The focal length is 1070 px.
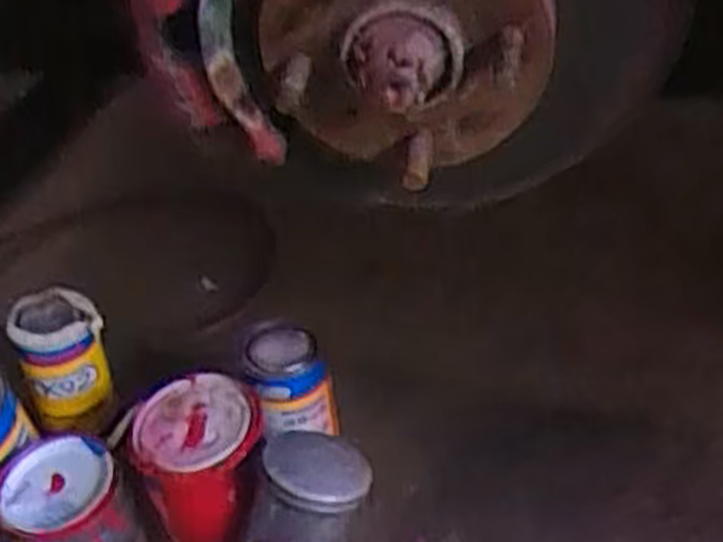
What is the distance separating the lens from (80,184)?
1.41 meters

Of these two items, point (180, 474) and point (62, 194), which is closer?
point (180, 474)

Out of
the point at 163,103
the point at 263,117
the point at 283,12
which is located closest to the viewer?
the point at 283,12

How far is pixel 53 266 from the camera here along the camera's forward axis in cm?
153.7

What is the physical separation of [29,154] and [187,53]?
37.66 inches

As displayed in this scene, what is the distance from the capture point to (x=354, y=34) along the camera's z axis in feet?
1.60

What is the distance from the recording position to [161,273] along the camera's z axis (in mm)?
1449

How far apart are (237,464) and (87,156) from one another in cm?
68.6

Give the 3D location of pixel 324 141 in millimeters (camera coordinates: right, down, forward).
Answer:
(-19, -65, 537)

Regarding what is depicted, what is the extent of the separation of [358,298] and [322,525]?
2.054 ft

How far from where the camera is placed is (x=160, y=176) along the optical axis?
1.31m

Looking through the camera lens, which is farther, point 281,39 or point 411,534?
point 411,534

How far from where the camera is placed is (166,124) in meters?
1.21

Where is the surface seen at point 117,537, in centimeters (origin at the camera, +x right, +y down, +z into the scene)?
(-19.3, 21.1, 83.6)

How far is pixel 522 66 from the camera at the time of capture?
486 mm

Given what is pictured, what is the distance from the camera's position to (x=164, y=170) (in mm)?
1299

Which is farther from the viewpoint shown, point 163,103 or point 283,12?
point 163,103

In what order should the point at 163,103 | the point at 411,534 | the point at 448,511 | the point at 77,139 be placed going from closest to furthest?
the point at 411,534, the point at 448,511, the point at 163,103, the point at 77,139

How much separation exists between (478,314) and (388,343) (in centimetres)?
14.9

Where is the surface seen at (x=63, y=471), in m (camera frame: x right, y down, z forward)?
(-0.241, 0.162, 0.853)

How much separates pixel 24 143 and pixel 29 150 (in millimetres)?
13

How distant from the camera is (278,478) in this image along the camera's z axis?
76.6 centimetres

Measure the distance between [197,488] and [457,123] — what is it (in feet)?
1.37
